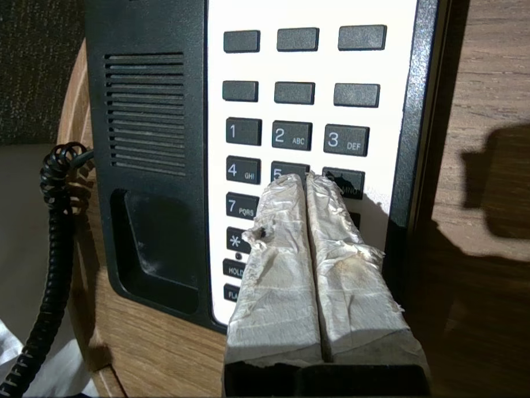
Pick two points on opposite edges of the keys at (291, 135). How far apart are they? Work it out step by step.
Physical size ~ 1.5 cm
Edge pixels: (272, 133), (311, 137)
Size in the image = sqrt((311 - 272)**2 + (137 - 133)**2) = 39 px
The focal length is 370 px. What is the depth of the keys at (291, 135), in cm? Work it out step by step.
Distance from the camera = focal length * physical size / size in the image = 370 * 1.5 / 39 = 14.2 cm
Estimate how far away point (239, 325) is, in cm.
7.6
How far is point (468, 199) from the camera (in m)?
0.153
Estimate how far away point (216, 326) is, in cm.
17.9
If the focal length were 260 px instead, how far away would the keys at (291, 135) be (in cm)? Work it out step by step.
Distance from the camera = focal length * physical size / size in the image = 260 * 1.5 / 39 = 10.0 cm
